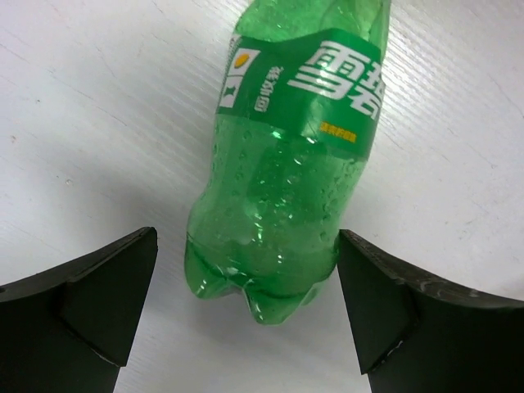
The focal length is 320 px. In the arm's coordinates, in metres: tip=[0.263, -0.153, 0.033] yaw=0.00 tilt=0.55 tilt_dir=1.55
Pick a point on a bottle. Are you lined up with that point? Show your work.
Bottle: at (303, 93)
Going straight down, the gripper lands at: (244, 235)
Gap right in the picture: about 0.021 m
Gap up in the picture: about 0.063 m
Picture right, in the arm's axes = (cos(yaw), sin(yaw)) = (cos(0.00), sin(0.00)) = (1.000, 0.000)
Picture up, in the arm's axes = (-sin(yaw), cos(yaw)) = (0.000, 1.000)
Move = gap right * picture right + gap up * picture up = 0.021 * (1.000, 0.000) + 0.063 * (0.000, 1.000) = (0.021, 0.063) m
Target = tip + move = (0.263, -0.153) + (0.021, 0.063) = (0.284, -0.090) m
Distance to move = sqrt(0.021^2 + 0.063^2) = 0.066 m
Lined up (within 0.02 m)? 0.066 >= 0.02, so no
